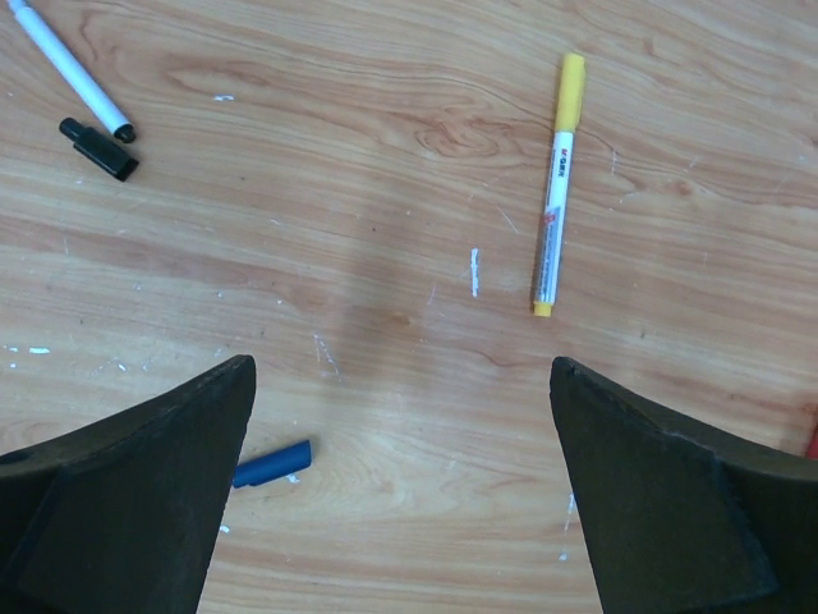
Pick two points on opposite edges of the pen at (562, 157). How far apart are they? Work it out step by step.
Real size ≈ 14.2 cm
Edges: (541, 315), (576, 53)
Size in pixels = √((576 - 541)² + (315 - 53)²) = 264 px
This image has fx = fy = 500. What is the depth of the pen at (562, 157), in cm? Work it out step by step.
Depth = focal length · real size / size in pixels = 500 · 14.2 / 264 = 26.9 cm
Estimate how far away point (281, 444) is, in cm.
25.6
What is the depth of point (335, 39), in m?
0.255
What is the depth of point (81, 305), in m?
0.239
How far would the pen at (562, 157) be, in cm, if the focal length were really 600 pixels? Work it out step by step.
Depth = focal length · real size / size in pixels = 600 · 14.2 / 264 = 32.3 cm
